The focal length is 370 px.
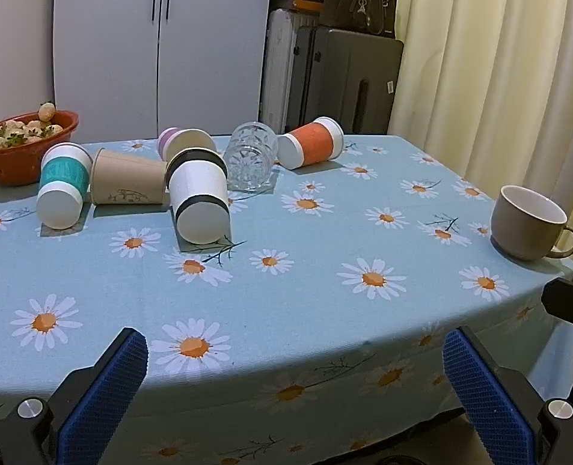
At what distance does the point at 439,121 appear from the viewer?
4.048 ft

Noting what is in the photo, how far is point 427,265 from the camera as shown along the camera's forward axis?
0.385m

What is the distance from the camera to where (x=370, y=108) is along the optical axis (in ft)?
4.592

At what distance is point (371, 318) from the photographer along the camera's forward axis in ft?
1.018

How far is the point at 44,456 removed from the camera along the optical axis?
0.175 ft

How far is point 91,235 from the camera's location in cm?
36.7

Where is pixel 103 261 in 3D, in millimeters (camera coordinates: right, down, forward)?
(-181, 29, 334)

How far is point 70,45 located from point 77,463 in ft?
5.842

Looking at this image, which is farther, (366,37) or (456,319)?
(366,37)

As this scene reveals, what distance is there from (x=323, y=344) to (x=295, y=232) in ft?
0.534

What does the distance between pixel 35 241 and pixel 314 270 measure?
0.308 m

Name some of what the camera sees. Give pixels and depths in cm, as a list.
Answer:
- black-banded white cup (199, 204): 34.7 cm
- desk (331, 307): 31.9 cm

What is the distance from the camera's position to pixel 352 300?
1.077 ft

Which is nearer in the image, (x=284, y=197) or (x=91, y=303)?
(x=91, y=303)

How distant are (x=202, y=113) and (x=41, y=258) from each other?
1.528 m

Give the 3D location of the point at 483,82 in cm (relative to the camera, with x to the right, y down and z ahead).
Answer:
(66.2, -50.6, 105.2)

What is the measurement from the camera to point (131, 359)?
99 mm

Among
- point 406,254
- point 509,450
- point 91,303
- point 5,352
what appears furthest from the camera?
point 406,254
